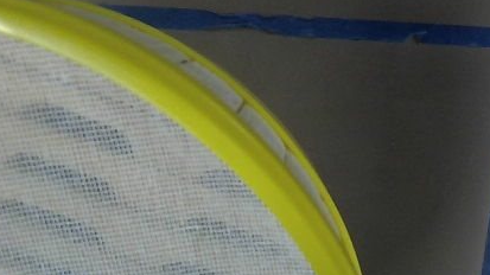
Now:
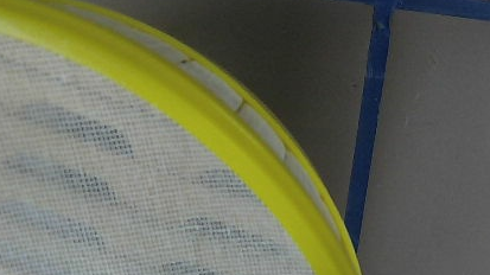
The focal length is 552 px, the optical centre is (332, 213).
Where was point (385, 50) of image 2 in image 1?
out of view
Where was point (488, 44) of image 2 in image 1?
out of view
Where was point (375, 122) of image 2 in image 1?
out of view
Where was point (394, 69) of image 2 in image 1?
out of view
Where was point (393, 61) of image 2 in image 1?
out of view
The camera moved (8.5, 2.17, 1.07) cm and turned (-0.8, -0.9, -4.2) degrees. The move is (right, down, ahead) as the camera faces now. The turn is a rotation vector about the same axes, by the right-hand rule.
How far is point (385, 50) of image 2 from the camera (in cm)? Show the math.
Match in image 1: out of view, so can't triangulate
Estimated depth ≈ 28.1 cm
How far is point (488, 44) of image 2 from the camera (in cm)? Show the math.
Match in image 1: out of view, so can't triangulate
Estimated depth ≈ 28.3 cm
